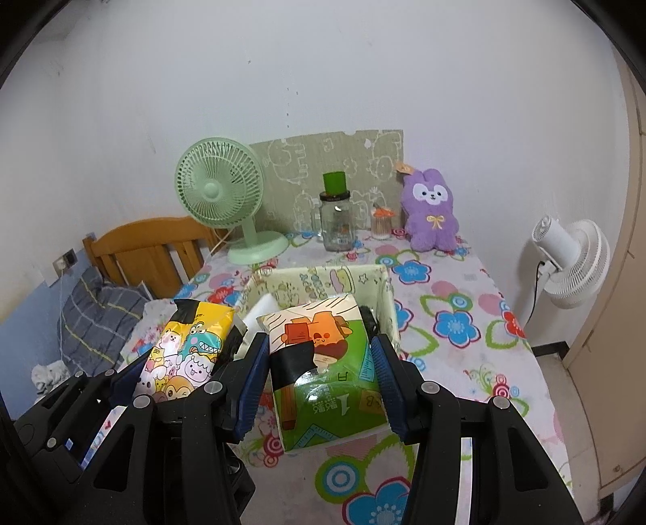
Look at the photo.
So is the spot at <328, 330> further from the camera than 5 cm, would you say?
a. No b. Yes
b
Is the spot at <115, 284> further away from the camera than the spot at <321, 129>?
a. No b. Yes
b
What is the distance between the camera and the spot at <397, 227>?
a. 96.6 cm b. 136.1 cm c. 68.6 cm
c
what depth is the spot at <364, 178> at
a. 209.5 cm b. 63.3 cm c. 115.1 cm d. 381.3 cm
b
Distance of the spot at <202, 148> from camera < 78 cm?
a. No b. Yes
b
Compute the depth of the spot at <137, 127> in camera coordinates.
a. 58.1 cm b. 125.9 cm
a
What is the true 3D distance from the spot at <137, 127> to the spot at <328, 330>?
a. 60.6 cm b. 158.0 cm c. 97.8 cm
c
